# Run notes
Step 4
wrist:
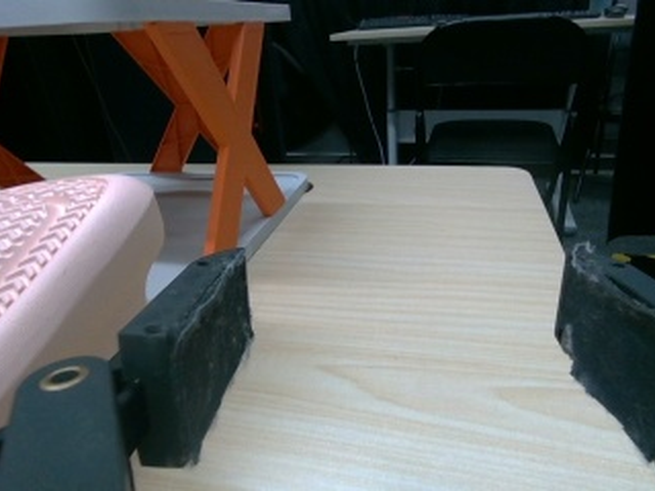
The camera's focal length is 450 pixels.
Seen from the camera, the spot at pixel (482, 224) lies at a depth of 0.361 meters.
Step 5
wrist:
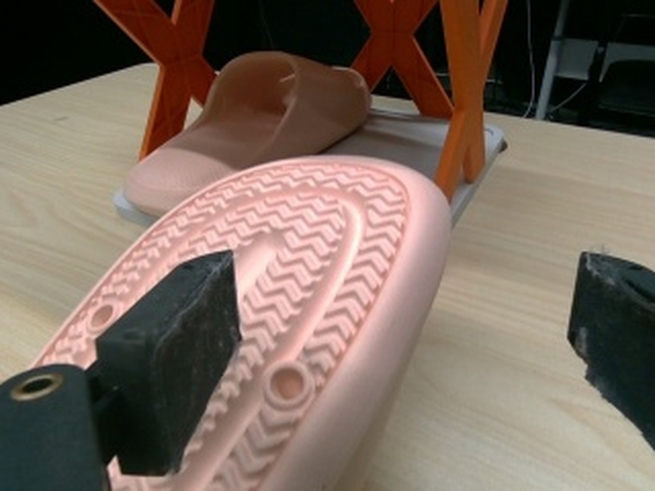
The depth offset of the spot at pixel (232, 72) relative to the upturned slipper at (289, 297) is 0.245 meters.
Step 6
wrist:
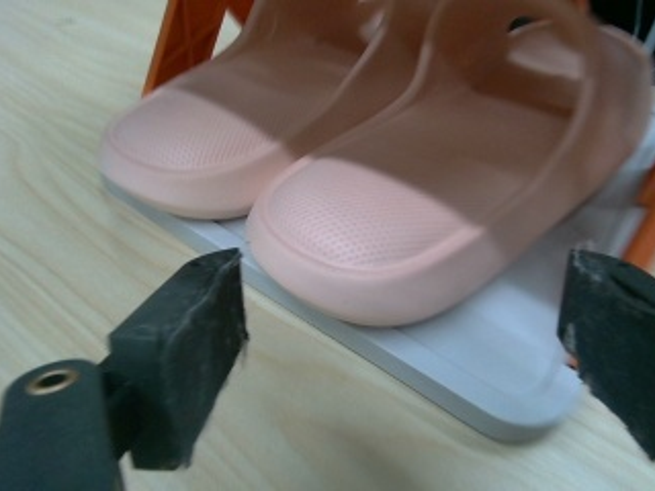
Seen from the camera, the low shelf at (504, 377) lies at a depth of 0.136 meters.
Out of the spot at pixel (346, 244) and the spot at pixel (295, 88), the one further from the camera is the spot at pixel (295, 88).
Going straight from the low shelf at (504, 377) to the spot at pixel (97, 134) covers 0.254 meters.
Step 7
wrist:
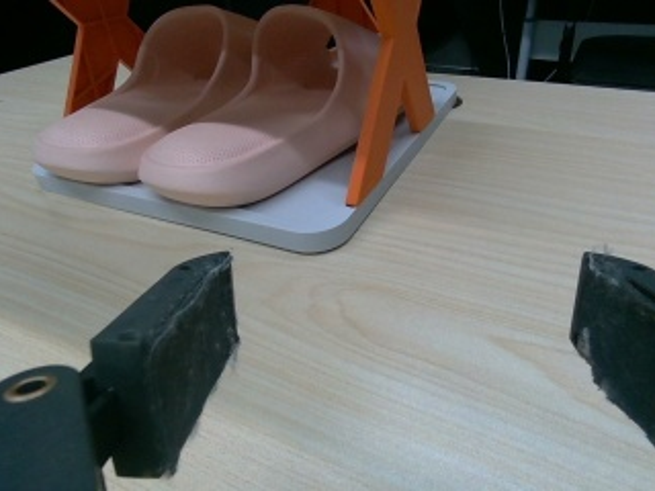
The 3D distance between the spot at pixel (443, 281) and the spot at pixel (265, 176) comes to 0.109 meters.
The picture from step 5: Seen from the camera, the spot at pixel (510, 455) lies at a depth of 0.175 meters.
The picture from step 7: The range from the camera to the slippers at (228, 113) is 0.283 meters.
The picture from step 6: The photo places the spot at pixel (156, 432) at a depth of 0.069 meters.
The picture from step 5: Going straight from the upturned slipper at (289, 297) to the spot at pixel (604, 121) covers 1.254 meters.
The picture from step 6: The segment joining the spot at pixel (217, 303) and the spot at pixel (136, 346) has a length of 0.019 meters.
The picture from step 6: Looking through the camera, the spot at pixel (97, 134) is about 0.268 meters away.
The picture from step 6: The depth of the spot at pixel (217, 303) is 0.083 meters.
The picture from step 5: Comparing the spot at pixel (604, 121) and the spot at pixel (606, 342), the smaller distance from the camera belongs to the spot at pixel (606, 342).
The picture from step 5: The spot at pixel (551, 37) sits 1.776 meters from the camera.
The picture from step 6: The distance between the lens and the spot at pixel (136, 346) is 0.066 meters.
